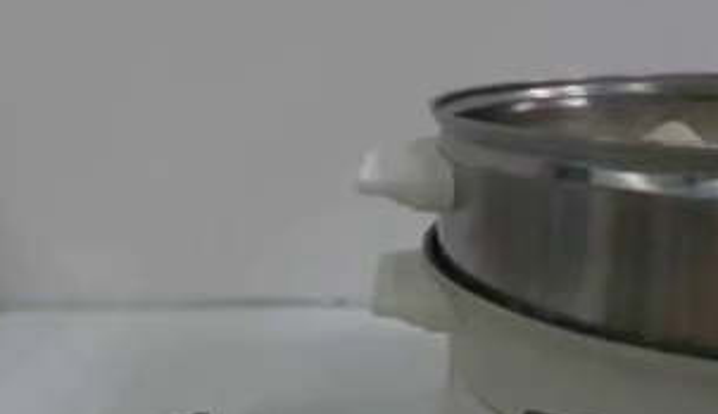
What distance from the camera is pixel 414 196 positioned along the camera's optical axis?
36.0 centimetres

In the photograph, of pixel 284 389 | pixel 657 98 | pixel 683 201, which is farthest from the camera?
pixel 284 389

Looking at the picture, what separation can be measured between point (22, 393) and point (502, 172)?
427mm

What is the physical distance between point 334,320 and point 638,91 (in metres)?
0.33

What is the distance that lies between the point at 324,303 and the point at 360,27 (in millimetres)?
252

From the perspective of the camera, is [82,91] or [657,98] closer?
[657,98]

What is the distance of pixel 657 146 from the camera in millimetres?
265

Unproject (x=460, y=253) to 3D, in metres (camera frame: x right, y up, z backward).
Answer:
(0.046, -0.022, -0.362)

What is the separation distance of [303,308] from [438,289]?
36.8 centimetres

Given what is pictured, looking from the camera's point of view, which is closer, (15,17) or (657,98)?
(657,98)

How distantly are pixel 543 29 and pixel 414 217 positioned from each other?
0.20 m

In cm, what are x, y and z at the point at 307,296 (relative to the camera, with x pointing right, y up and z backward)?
(-4.9, -8.5, -73.4)

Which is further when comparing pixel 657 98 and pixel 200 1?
pixel 200 1

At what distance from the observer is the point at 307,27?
26.71 inches

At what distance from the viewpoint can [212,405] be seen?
0.55 metres

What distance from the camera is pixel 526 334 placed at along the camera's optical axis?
1.034 feet

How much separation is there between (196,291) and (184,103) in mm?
176

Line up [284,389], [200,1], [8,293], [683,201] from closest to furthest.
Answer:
[683,201] < [284,389] < [200,1] < [8,293]

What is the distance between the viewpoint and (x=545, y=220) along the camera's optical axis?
0.994 ft

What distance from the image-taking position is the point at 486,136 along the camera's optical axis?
325 mm

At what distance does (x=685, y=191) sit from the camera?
0.862 feet

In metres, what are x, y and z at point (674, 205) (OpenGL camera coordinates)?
(0.105, 0.000, -0.265)

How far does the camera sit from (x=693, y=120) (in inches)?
19.67
